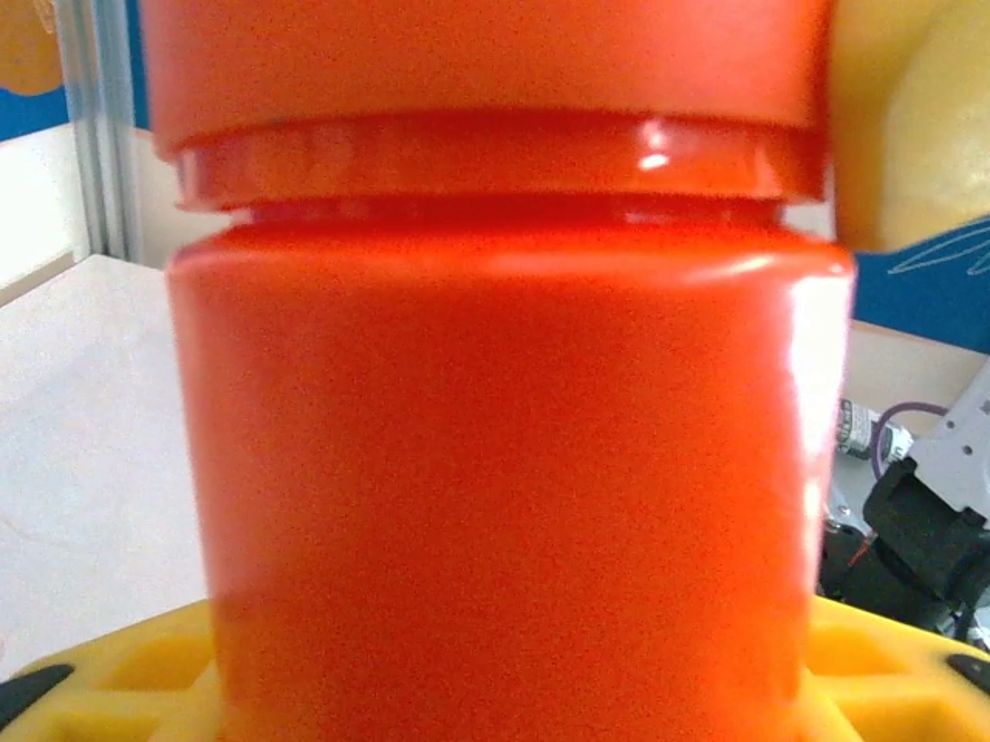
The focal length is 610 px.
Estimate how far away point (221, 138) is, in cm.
4.8
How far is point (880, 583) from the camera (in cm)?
43.4
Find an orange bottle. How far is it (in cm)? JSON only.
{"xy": [511, 339], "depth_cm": 4.4}
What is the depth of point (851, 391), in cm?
71.7
